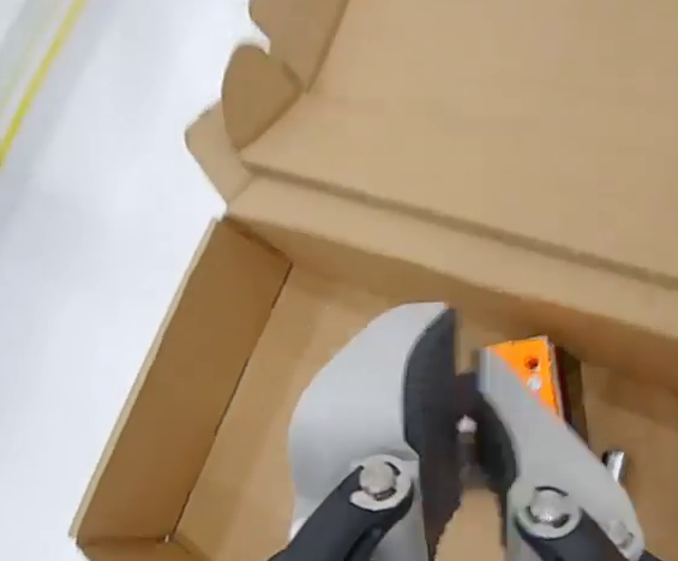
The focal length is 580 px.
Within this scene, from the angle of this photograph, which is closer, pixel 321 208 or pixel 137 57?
pixel 321 208

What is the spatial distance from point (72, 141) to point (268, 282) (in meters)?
2.04

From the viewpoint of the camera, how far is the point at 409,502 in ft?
0.29

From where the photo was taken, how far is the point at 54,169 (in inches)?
86.87

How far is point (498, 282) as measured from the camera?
0.24 meters

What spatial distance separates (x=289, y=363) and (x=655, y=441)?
22.6 centimetres

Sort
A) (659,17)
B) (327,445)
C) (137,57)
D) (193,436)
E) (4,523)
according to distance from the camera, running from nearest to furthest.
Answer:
(327,445), (659,17), (193,436), (4,523), (137,57)

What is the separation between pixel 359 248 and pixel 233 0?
187.4cm

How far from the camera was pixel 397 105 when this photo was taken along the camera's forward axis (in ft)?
1.13

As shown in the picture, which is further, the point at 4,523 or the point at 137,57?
the point at 137,57

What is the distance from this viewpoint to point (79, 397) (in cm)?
172.8

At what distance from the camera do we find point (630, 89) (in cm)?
25.6

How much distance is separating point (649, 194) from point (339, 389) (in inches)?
7.23

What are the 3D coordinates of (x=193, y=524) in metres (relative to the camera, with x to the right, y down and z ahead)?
(-0.095, 0.158, 0.381)

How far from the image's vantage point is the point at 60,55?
2468 millimetres

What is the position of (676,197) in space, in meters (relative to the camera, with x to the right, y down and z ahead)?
(0.136, -0.035, 0.219)

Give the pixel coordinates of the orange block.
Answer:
(526, 365)

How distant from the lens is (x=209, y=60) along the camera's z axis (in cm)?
190.6
